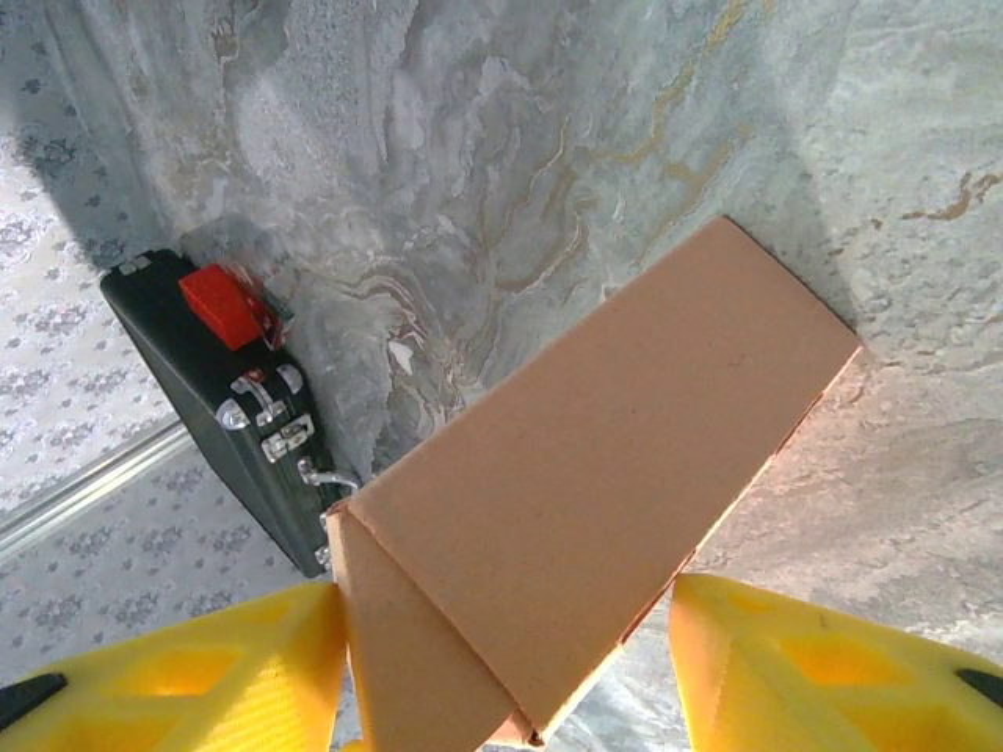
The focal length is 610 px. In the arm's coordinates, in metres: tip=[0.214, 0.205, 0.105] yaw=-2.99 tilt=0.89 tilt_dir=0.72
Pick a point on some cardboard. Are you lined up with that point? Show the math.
Cardboard: pixel (503, 560)
Where the gripper would land if it went straight down: (803, 314)
Error right in the picture ~ -0.004 m
Error up in the picture ~ 0.009 m (measured parallel to the ground, though from here the point appears below the landing spot)
Picture right, in the arm's axes = (cos(yaw), sin(yaw)) = (cos(-2.99), sin(-2.99)) = (-0.989, -0.151)
Picture up, in the arm's axes = (-sin(yaw), cos(yaw)) = (0.151, -0.989)
Move = error right * picture right + error up * picture up = -0.004 * (-0.989, -0.151) + 0.009 * (0.151, -0.989) = (0.005, -0.008) m
Goal = tip + move = (0.214, 0.205) + (0.005, -0.008) = (0.219, 0.197) m
Distance to move = sqrt(0.005**2 + (-0.008)**2) = 0.009 m
Lined up (within 0.02 m)? 0.009 < 0.02, so yes
